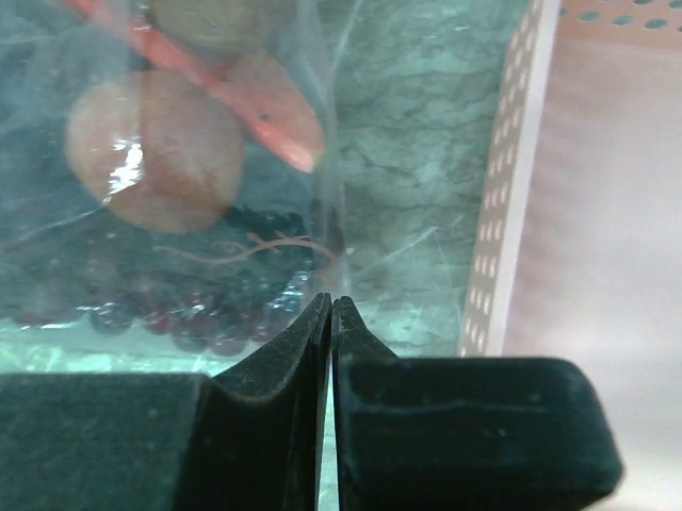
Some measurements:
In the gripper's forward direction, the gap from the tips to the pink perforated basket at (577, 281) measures 43mm.
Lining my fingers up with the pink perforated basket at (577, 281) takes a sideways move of 121mm right.
